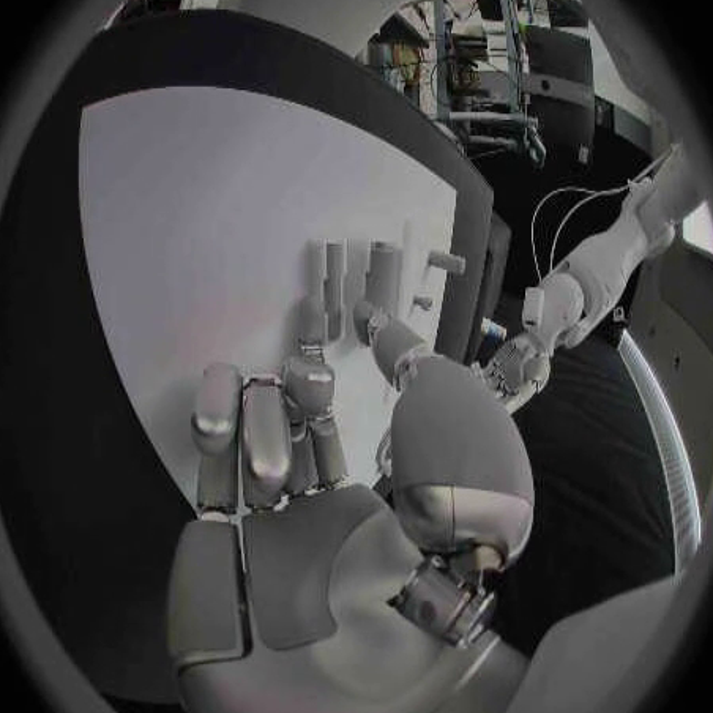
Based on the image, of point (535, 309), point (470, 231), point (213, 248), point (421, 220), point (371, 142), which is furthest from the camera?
point (470, 231)

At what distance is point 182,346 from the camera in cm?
8.0

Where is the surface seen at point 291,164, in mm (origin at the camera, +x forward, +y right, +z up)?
(95, -35, 85)

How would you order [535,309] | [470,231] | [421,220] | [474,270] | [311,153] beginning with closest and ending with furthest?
[311,153] < [421,220] < [535,309] < [470,231] < [474,270]

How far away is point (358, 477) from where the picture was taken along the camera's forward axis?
27.6 cm

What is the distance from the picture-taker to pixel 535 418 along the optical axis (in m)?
0.91

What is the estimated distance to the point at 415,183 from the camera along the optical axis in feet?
0.61

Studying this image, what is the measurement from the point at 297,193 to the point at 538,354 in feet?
1.22

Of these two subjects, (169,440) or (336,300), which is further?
(336,300)

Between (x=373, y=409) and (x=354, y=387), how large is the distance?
57 mm

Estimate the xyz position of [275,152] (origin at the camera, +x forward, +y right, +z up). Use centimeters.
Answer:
(8.6, -4.2, 8.6)

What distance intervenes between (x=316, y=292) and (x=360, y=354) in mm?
78

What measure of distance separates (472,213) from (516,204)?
8.486 feet

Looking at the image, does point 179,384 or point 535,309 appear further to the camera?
point 535,309

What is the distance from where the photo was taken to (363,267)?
0.16 meters

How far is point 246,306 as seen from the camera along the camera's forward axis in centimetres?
10.3

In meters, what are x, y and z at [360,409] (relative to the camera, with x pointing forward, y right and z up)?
(0.226, 0.005, -0.046)

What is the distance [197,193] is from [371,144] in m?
0.13

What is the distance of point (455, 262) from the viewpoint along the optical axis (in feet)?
0.71

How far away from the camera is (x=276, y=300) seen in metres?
0.12

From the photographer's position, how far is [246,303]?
10.2 centimetres

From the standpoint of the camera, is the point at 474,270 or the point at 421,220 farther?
the point at 474,270

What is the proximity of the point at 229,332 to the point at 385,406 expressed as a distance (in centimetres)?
21.7
